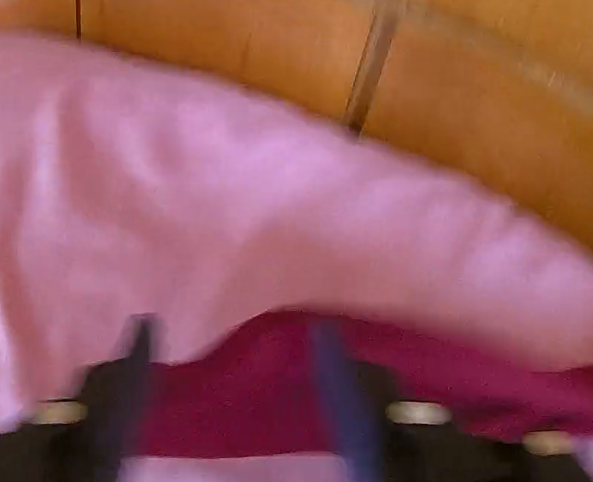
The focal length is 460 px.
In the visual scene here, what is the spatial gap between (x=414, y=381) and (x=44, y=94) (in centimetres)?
38.3

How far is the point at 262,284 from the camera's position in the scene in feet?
0.983

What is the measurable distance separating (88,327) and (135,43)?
37.4 centimetres

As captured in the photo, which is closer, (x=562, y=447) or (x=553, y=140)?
(x=562, y=447)

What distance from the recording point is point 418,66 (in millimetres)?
403

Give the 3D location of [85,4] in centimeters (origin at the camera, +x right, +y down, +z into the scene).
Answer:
(-24.8, -28.7, 45.9)

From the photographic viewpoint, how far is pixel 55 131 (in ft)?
1.100

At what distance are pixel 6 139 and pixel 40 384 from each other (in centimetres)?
21.9

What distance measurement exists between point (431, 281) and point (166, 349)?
0.650ft

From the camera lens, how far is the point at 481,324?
1.054 ft

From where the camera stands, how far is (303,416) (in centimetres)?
24.2

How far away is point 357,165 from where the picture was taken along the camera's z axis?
1.305ft

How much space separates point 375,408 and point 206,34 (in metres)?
0.454

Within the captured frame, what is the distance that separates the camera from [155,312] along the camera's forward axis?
0.869 feet

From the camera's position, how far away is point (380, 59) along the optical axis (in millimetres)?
411

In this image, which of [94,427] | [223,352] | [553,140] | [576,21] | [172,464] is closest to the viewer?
[94,427]

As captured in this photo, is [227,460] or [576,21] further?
[576,21]

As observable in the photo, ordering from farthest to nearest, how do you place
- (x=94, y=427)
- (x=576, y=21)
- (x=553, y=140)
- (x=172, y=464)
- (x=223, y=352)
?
1. (x=553, y=140)
2. (x=576, y=21)
3. (x=223, y=352)
4. (x=172, y=464)
5. (x=94, y=427)

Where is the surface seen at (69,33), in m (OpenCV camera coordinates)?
(-0.286, -0.268, 0.494)

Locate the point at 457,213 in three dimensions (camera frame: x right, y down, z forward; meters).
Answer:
(0.142, -0.023, 0.388)

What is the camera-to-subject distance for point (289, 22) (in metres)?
0.415

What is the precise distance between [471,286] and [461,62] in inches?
8.03

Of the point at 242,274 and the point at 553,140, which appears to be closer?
the point at 242,274
